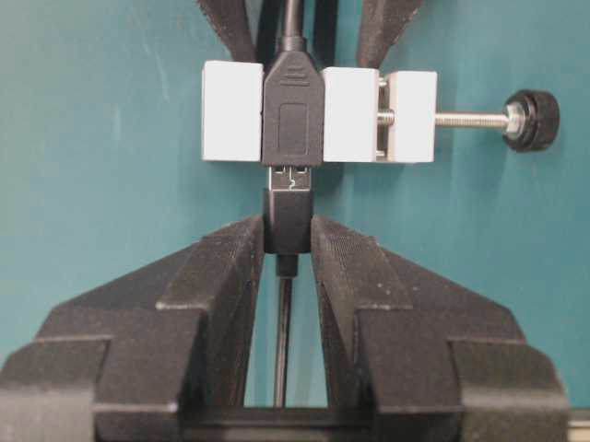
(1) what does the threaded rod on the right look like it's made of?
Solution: metal
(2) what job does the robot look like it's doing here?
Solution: mating two cable connectors
(3) What's the camera's distance to the spot near x=293, y=105? In inches, please.
Solution: It's roughly 6.4 inches from the lens.
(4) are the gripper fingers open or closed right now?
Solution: closed on a connector
